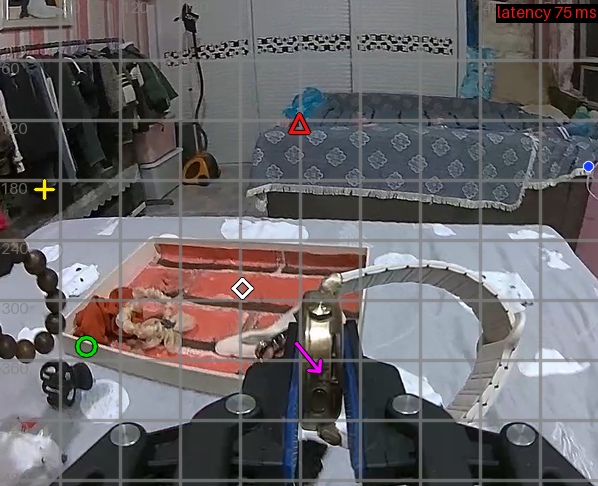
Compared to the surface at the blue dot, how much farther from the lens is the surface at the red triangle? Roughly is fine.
The surface at the red triangle is 113 cm farther back.
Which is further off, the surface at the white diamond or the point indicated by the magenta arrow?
Farther: the surface at the white diamond
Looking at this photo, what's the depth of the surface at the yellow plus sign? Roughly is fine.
The surface at the yellow plus sign sits about 161 cm away.
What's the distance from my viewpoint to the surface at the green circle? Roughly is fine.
34 cm or so.
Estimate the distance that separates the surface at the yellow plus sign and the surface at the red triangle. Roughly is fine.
171 cm
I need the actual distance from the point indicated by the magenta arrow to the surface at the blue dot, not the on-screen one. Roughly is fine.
193 cm
